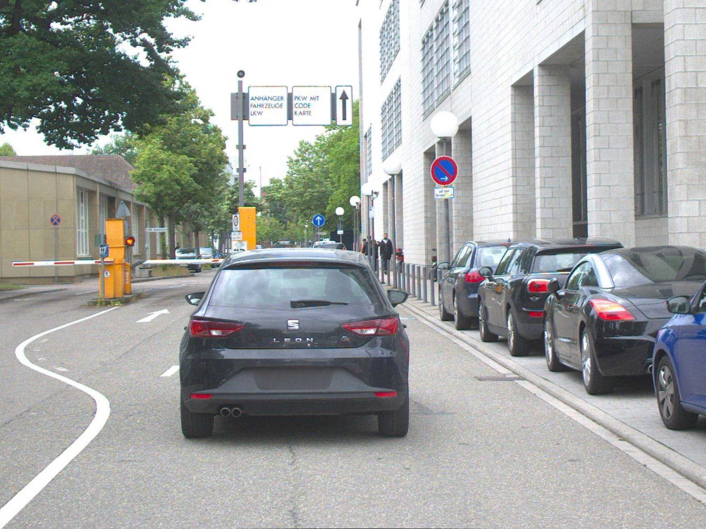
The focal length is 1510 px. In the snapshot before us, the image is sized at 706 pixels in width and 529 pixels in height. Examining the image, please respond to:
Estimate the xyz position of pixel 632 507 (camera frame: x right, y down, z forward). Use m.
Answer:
(1.59, 1.38, 8.62)

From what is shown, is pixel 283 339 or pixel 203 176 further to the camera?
pixel 203 176

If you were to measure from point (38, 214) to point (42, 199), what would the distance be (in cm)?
68

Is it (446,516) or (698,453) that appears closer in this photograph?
(446,516)

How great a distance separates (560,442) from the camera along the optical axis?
37.6ft

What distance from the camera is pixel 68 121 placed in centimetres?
5447

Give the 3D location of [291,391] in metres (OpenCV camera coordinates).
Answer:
(-0.43, 0.88, 10.49)

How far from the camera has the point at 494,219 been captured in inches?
1546

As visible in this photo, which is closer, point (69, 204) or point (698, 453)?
point (698, 453)

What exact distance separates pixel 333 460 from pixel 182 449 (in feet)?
4.14

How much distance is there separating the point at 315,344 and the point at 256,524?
261cm

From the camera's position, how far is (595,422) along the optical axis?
12.7 meters

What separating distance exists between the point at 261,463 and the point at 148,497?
4.97 ft

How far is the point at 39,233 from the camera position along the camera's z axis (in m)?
66.6

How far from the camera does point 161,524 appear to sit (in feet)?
26.7

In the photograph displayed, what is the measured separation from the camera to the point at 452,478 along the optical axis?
9.67 m

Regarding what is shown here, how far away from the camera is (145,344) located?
2221 centimetres

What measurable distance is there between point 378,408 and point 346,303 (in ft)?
2.53

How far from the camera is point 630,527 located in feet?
26.7

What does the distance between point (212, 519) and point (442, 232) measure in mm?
48712

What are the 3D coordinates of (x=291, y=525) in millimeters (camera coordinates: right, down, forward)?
(-332, 1397, 8147)

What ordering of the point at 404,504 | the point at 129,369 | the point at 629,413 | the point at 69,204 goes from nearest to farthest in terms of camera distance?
1. the point at 404,504
2. the point at 629,413
3. the point at 129,369
4. the point at 69,204

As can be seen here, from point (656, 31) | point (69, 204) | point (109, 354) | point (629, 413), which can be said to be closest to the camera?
point (629, 413)
